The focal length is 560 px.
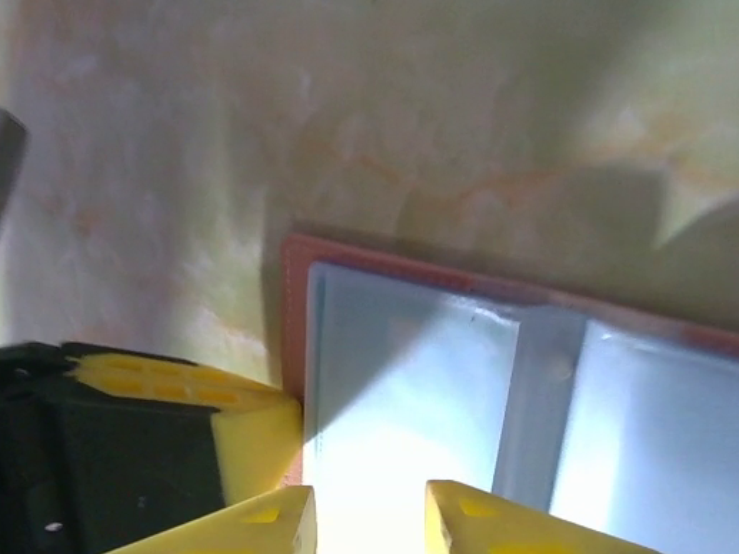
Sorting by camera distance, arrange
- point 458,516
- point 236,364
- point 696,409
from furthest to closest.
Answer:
point 236,364
point 696,409
point 458,516

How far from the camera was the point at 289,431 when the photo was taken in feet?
0.52

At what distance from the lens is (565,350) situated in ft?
0.37

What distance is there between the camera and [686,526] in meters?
0.10

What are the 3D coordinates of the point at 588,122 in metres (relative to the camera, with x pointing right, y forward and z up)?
(0.043, 0.111, 0.031)

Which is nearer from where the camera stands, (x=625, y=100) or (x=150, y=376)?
(x=625, y=100)

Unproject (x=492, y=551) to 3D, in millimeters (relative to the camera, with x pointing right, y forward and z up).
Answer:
(15, 68, -34)

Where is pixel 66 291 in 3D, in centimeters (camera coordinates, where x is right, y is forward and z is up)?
(-13.5, 24.5, -0.7)

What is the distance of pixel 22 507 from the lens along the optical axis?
118 millimetres

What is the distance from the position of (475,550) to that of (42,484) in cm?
10.2

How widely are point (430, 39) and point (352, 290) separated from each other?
6.1 centimetres

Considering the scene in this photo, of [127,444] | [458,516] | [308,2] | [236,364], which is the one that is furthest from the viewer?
[236,364]

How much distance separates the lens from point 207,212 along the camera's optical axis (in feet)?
0.59

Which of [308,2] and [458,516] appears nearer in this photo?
[458,516]

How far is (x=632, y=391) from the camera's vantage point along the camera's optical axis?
10.7 cm

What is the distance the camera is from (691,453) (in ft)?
0.33

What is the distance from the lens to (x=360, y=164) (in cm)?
14.3

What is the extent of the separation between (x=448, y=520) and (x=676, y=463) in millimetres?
55

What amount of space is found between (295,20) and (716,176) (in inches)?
4.17

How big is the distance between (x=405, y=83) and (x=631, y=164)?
0.177 feet

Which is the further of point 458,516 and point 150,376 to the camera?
point 150,376

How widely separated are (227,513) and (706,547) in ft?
0.29

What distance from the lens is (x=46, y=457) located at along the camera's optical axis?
0.393 feet
